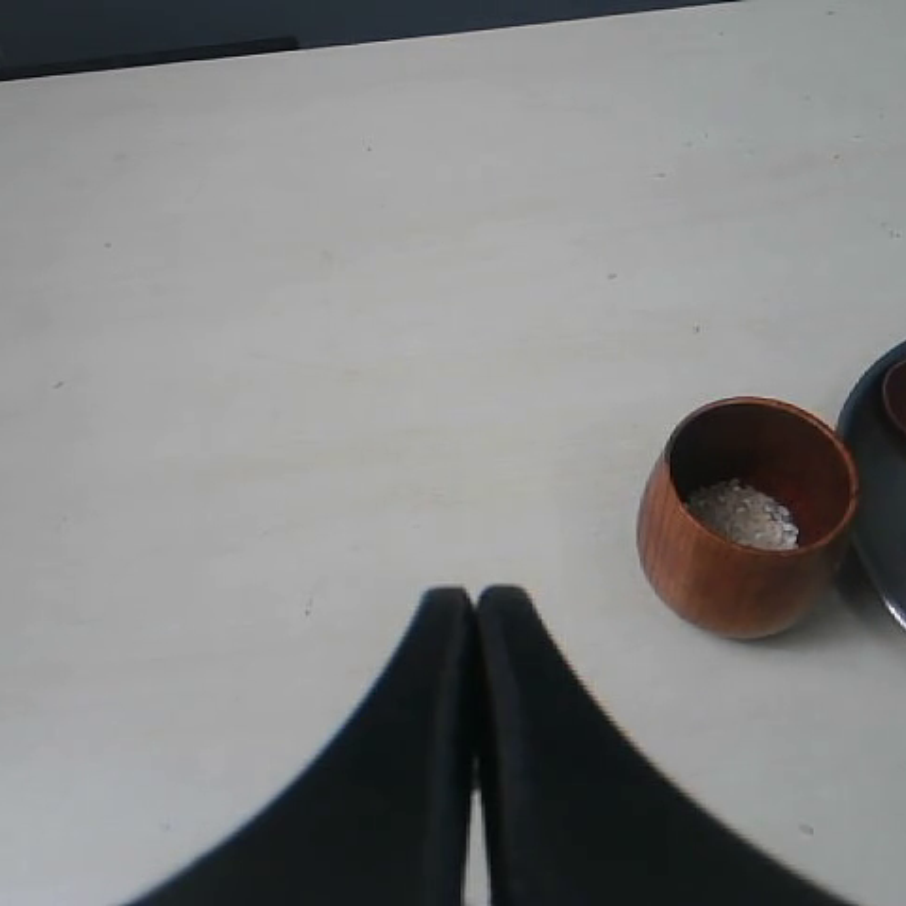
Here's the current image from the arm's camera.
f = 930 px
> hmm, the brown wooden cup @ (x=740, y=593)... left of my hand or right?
Right.
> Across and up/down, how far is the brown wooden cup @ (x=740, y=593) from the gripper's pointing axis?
9.8 cm to the right, 10.7 cm down.
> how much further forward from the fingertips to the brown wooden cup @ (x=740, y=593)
Approx. 18.9 cm.
